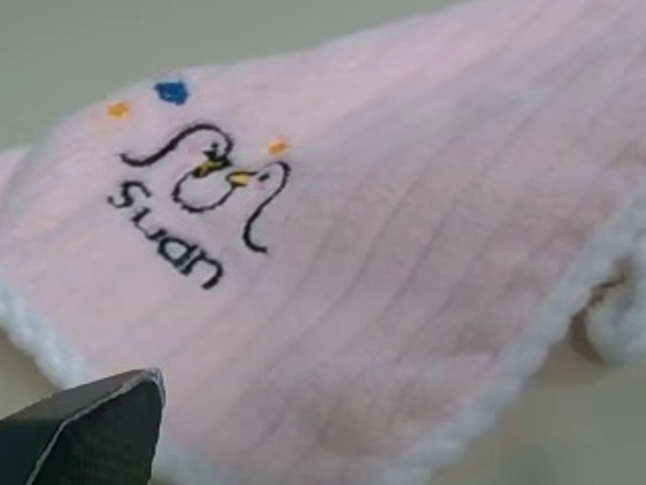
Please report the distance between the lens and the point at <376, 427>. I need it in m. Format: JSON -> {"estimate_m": 0.174}
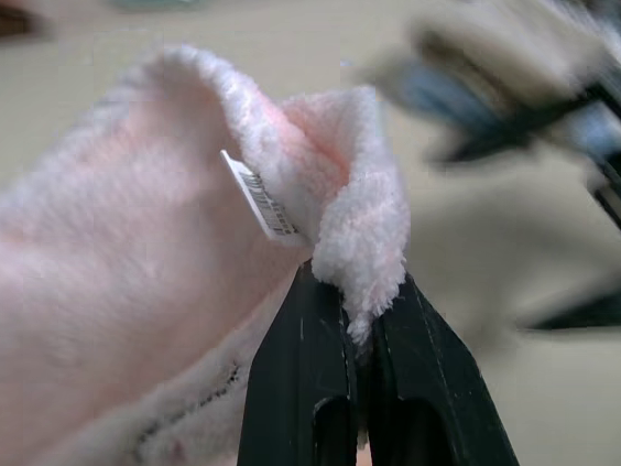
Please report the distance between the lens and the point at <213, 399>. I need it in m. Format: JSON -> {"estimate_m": 0.080}
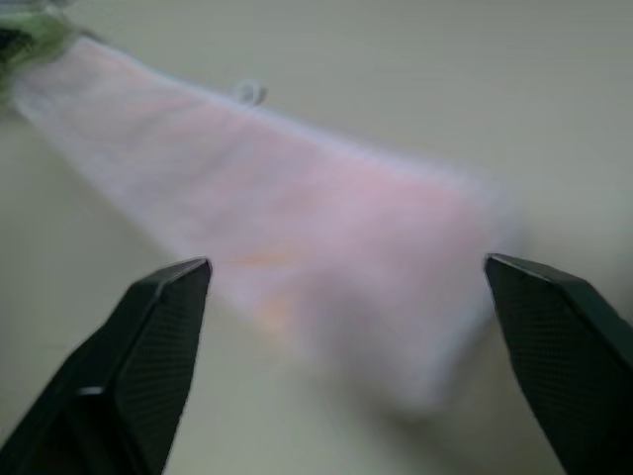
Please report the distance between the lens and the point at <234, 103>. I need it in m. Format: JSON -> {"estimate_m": 0.317}
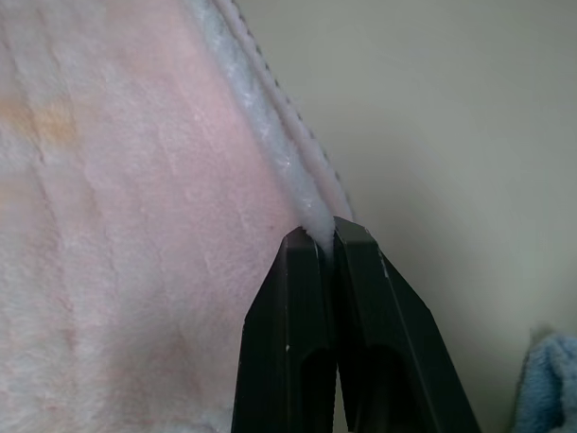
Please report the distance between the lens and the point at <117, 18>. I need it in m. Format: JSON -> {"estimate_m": 0.141}
